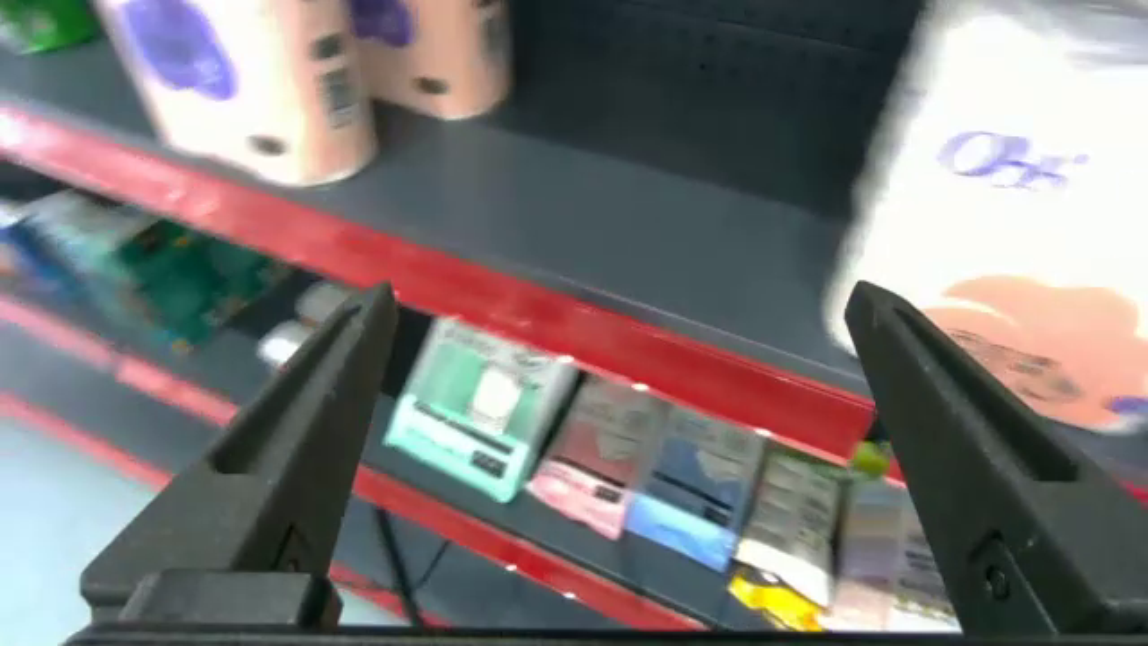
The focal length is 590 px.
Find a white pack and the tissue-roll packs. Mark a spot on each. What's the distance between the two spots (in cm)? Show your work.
White pack: at (1023, 198), depth ≈ 21.9 cm
Tissue-roll packs: at (252, 81), depth ≈ 34.7 cm
Gap in the image plane ≈ 36.9 cm
Depth gap = 34.7 - 21.9 = 12.8 cm
Straight-line distance = sqrt(gap in the image plane^2 + depth gap^2) = sqrt(36.9^2 + 12.8^2) = 39.1 cm
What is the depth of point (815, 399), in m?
0.300
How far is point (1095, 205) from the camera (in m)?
0.211
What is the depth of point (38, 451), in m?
1.249
